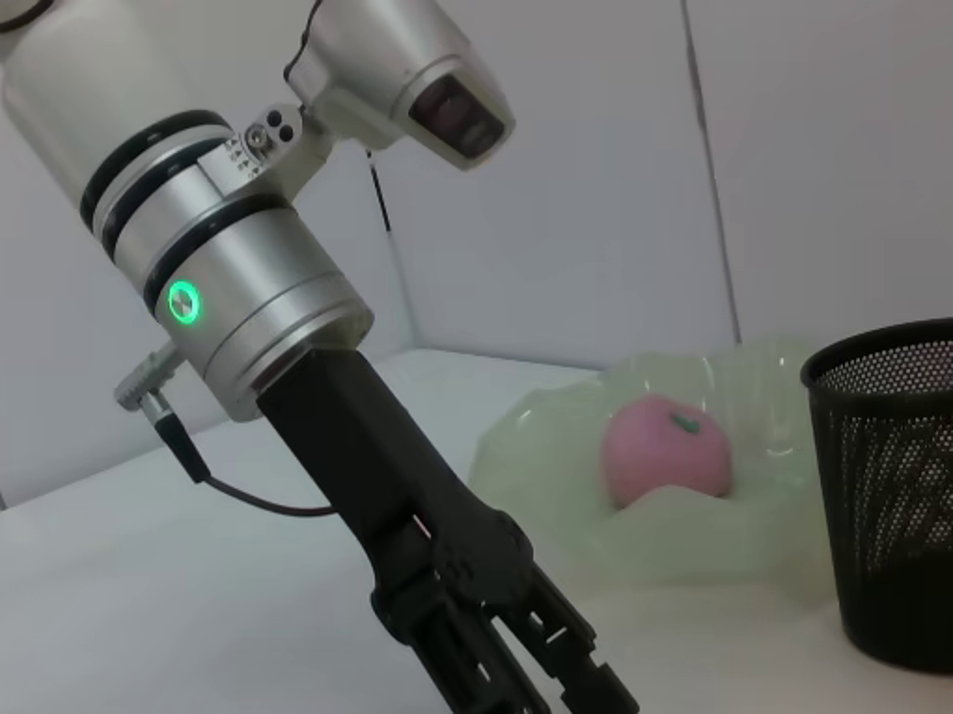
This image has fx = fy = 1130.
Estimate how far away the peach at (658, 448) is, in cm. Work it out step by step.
Real span ~ 6.1 cm
Edge pixels: (603, 455), (729, 440)
Span in pixels = sqrt((729 - 603)**2 + (455 - 440)**2) = 127 px
Distance from the camera = focal length * real span / span in pixels = 1130 * 6.1 / 127 = 54.3 cm
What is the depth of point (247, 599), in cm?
61.5
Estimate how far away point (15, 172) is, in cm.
89.3
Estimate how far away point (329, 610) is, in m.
0.57
